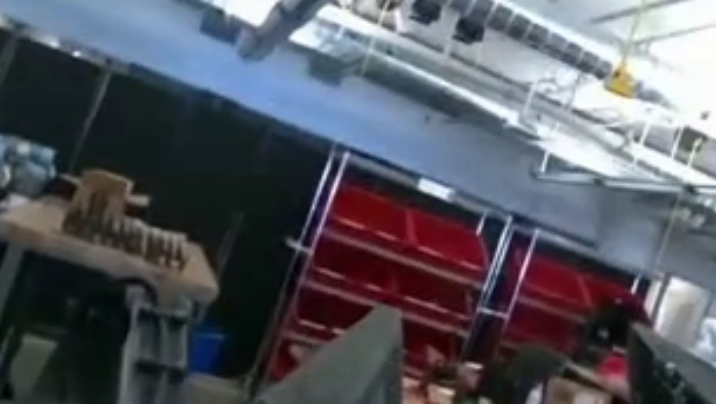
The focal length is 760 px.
[request] Tell me how far into the scene the point at (x=304, y=212) sits, measured from the camera.
A. 4.5 metres
B. 1.5 metres
C. 2.6 metres
D. 7.8 metres
[reply] A.
[request] Tell me how far into the scene the point at (x=348, y=243) sits, measured from the camera.
A. 4.4 metres
B. 13.7 metres
C. 7.8 metres
[reply] A.
[request] Tell me how far into the scene the point at (x=299, y=92) sits, measured from the camera.
A. 2.9 metres
B. 8.3 metres
C. 4.9 metres
[reply] C.
[request] Tell me how far into the scene the point at (x=346, y=240) sits, measured from the camera.
A. 4.4 metres
B. 2.7 metres
[reply] A.
